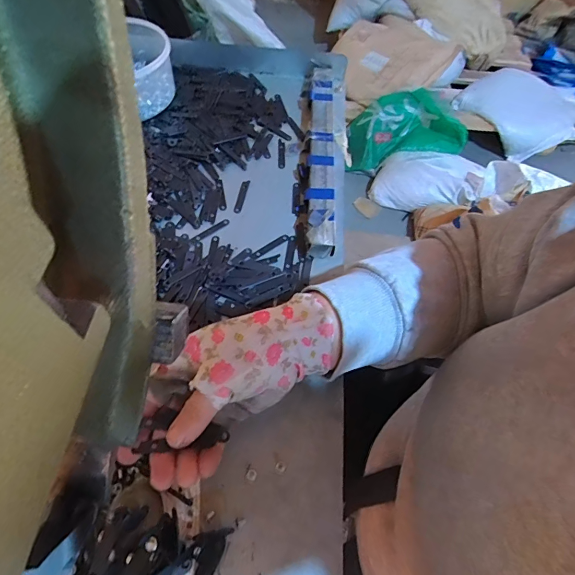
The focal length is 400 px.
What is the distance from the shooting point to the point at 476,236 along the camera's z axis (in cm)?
34.2

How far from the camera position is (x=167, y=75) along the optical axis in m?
0.551

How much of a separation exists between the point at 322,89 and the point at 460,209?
99.6 cm

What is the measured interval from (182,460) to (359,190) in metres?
1.501

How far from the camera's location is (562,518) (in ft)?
0.662

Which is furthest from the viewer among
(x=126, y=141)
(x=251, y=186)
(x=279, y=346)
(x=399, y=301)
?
(x=251, y=186)

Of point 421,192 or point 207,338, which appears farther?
point 421,192

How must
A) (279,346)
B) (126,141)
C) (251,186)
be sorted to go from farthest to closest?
(251,186), (279,346), (126,141)

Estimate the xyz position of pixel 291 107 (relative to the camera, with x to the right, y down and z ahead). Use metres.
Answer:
(0.006, -0.260, 0.569)

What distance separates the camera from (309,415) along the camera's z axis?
33.8 cm

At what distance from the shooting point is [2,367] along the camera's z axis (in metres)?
0.079

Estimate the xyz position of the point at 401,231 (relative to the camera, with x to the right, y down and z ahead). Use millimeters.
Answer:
(456, -224, 1587)

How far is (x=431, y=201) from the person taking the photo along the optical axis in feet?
5.074

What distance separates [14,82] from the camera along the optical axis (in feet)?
0.362

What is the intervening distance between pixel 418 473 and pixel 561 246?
203mm

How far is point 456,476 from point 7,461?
267 millimetres

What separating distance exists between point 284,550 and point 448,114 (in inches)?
71.95

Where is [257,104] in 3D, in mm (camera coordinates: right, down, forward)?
(-43, -261, 561)

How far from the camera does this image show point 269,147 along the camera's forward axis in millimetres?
516

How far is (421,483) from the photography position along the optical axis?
0.313 m

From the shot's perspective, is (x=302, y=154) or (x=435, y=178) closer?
(x=302, y=154)

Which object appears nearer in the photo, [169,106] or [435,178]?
[169,106]

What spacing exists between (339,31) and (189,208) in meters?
2.135
